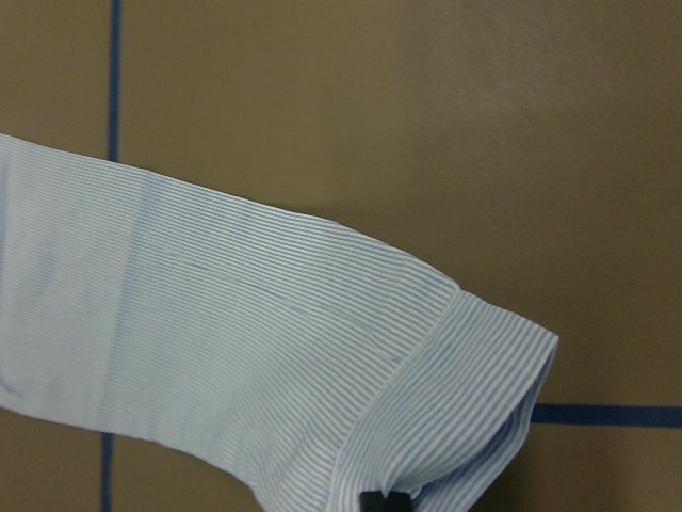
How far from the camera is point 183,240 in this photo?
0.34m

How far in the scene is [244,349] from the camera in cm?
30.6

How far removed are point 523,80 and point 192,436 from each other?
293mm

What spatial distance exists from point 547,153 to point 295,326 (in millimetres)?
171

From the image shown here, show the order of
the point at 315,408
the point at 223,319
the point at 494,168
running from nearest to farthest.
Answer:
the point at 315,408 → the point at 494,168 → the point at 223,319

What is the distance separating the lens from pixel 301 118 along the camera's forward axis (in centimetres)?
31.9

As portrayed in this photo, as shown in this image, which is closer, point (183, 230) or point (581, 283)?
point (581, 283)

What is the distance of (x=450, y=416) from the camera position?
0.17 metres

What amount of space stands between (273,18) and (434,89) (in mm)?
125

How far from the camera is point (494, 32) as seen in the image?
284 mm

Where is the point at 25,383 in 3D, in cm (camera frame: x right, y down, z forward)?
(-23.8, 9.7, 36.8)

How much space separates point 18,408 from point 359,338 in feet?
0.93

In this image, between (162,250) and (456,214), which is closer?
(456,214)

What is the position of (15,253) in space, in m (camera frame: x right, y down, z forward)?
(-0.258, -0.001, 0.387)

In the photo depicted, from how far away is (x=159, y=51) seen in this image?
0.36 m

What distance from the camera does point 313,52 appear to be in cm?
32.1

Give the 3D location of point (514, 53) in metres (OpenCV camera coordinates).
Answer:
(0.098, -0.114, 0.280)

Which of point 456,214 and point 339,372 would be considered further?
point 456,214

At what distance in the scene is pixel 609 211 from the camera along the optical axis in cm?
25.5

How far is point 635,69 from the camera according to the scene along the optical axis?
25.8 cm

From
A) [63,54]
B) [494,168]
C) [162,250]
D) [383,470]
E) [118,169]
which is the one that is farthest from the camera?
[63,54]

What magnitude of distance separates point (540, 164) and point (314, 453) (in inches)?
7.44

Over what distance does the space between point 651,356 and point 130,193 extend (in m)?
0.34
